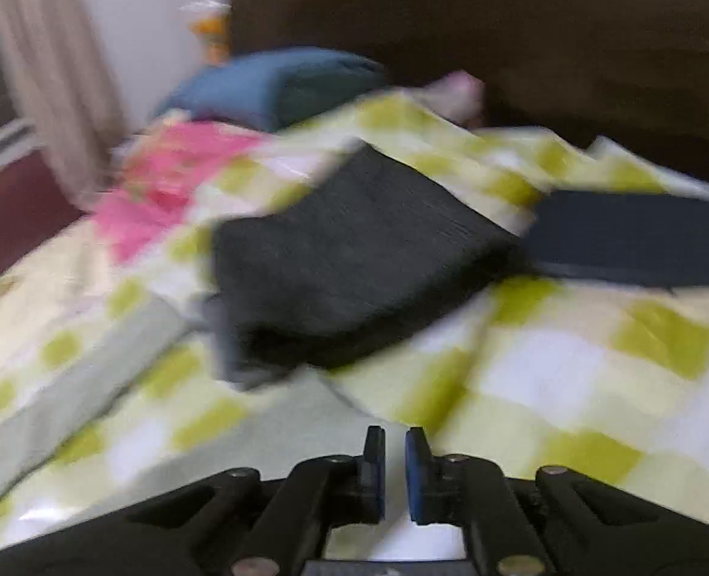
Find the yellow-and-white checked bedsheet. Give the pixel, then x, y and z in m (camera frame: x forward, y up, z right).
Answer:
(606, 408), at (0.189, -0.057, 0.122)

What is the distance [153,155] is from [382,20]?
47.8 centimetres

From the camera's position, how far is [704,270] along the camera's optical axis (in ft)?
0.79

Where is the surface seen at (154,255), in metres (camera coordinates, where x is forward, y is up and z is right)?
(0.568, 0.048, -0.270)

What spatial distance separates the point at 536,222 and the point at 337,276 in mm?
175

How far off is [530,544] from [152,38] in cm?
241.7

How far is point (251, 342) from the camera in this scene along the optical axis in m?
0.26

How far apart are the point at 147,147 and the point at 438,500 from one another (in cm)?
112.3

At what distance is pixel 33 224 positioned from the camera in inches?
64.24

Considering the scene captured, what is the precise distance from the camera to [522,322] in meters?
0.27

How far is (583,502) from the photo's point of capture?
0.229 feet

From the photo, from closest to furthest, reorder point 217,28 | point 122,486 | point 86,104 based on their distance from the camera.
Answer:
point 122,486, point 217,28, point 86,104

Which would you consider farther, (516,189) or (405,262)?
(516,189)

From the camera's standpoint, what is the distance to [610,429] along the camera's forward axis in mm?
179

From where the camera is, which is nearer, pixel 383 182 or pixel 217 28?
pixel 383 182

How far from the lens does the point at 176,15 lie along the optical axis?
1.80 meters

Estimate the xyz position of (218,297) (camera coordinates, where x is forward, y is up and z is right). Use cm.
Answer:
(30.9, -0.6, -9.6)

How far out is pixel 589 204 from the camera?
362 millimetres
